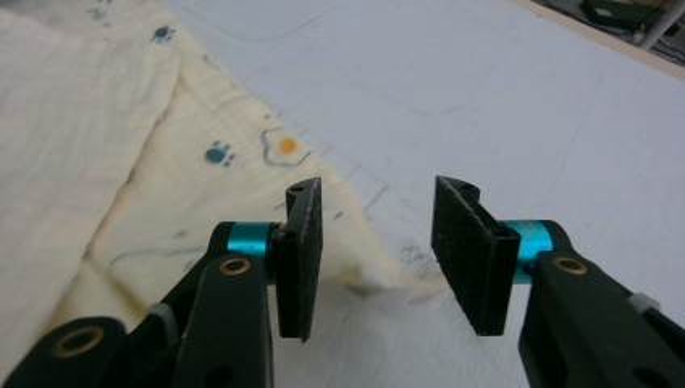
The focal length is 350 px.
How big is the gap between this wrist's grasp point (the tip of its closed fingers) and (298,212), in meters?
0.03

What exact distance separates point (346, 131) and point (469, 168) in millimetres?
75

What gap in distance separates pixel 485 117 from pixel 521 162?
4.0 centimetres

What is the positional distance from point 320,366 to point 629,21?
2220mm

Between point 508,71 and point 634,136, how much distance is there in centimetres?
9.6

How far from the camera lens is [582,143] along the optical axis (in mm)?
231

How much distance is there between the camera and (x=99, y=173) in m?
0.17

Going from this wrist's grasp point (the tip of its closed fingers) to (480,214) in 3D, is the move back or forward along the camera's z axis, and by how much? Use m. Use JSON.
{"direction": "back", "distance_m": 0.031}

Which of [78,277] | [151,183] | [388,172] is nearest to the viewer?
[78,277]

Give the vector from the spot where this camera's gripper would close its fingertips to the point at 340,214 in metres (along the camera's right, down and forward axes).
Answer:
(-0.010, 0.004, 0.061)

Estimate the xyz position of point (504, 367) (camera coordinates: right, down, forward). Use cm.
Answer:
(6.8, 7.3, 14.6)

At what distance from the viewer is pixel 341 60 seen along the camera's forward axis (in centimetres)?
24.8

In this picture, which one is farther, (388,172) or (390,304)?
(388,172)

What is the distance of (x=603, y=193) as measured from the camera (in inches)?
8.20

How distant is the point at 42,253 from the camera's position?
0.487 ft

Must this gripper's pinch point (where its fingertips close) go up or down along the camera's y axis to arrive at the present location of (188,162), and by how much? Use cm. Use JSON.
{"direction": "up", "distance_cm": 2.3}

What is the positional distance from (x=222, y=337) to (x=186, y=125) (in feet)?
0.56

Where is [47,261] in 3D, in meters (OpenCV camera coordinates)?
(-0.124, 0.028, 0.147)

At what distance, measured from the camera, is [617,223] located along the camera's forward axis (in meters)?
0.20

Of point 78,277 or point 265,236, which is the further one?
point 78,277

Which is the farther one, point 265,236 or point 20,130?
point 20,130

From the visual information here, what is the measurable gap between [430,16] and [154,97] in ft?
0.75

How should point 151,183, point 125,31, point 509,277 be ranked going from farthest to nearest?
point 125,31
point 151,183
point 509,277

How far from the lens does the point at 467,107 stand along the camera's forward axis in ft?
0.78

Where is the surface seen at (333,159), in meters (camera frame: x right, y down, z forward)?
(-0.005, -0.019, 0.197)

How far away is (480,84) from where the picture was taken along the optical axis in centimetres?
25.2

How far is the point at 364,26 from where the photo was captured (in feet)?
0.91
